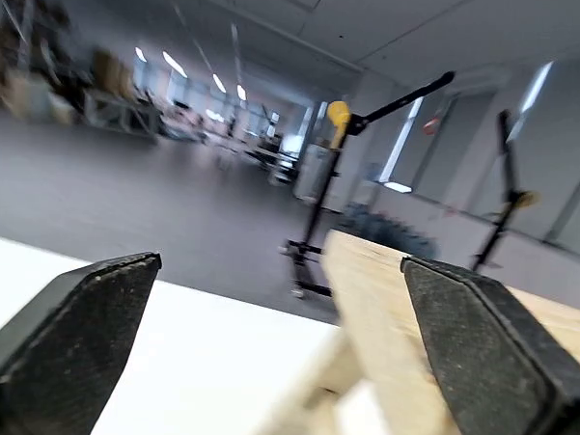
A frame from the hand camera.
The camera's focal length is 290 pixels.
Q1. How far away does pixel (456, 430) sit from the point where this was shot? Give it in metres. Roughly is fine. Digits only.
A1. 0.07

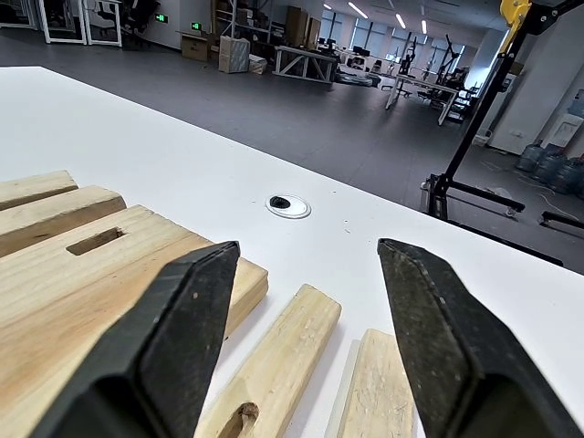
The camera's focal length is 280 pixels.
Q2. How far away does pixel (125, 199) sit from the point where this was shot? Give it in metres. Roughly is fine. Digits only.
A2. 0.30

